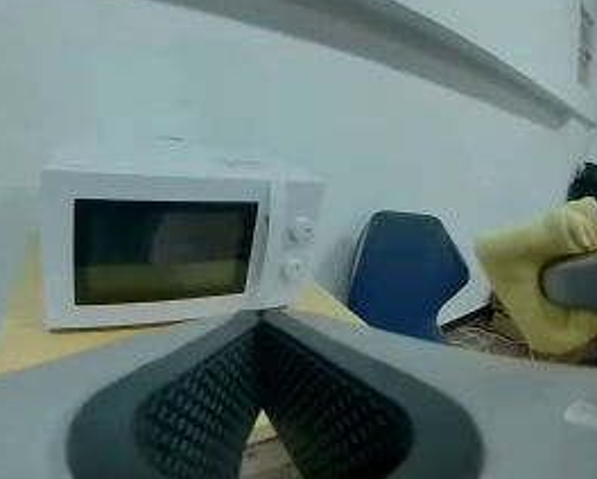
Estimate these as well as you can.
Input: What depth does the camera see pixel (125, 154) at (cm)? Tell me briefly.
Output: It's roughly 51.2cm from the lens.
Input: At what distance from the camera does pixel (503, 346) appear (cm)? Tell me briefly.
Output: Its depth is about 203.7cm.
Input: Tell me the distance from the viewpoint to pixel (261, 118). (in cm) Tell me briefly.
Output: Estimated at 93.6cm.
